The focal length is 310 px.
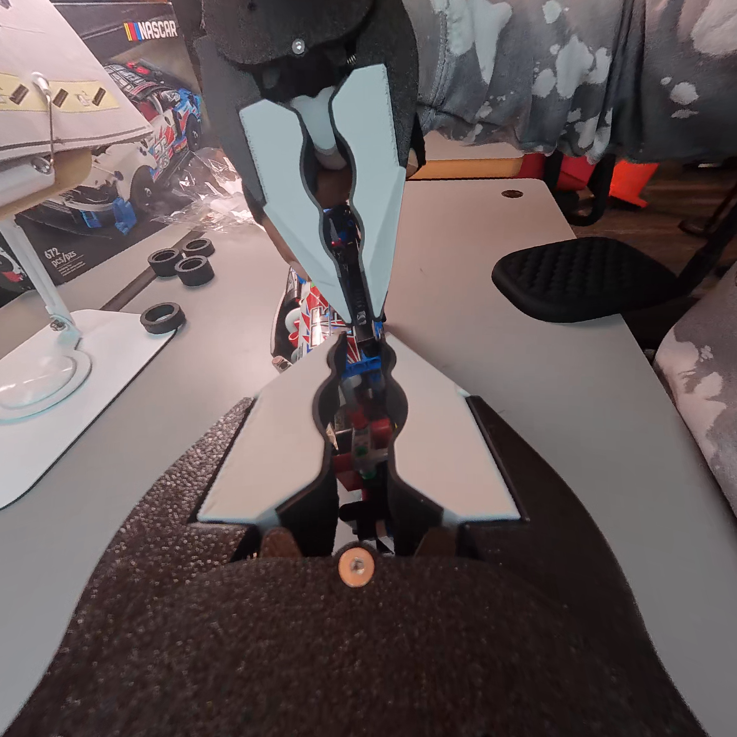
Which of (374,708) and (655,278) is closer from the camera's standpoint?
(374,708)

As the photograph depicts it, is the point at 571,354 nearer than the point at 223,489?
No

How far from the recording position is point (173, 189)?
54.7cm

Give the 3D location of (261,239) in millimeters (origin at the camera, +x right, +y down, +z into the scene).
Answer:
(-173, -209, 500)

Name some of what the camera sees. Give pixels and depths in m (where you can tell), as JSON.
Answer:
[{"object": "lens", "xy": [59, 379], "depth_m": 0.299}, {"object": "grey table", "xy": [498, 399]}, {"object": "black chair seat", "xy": [578, 279], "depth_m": 0.334}, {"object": "toy brick race car", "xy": [309, 324], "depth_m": 0.179}]

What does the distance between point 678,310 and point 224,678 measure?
52.6 centimetres

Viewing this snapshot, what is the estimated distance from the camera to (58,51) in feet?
0.944

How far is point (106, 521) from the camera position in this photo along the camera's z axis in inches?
8.56

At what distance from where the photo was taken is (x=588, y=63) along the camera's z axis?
236 millimetres

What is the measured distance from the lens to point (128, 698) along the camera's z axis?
3.9cm

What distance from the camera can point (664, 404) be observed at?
249 millimetres

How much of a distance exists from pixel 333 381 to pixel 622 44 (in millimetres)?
350

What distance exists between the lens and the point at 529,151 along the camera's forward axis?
0.300m

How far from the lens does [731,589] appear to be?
16.9 centimetres

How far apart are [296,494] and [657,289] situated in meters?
0.424

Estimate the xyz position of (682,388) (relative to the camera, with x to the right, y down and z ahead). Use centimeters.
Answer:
(25.3, 1.6, 24.9)

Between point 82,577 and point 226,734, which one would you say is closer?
point 226,734

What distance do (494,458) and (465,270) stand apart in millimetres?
367
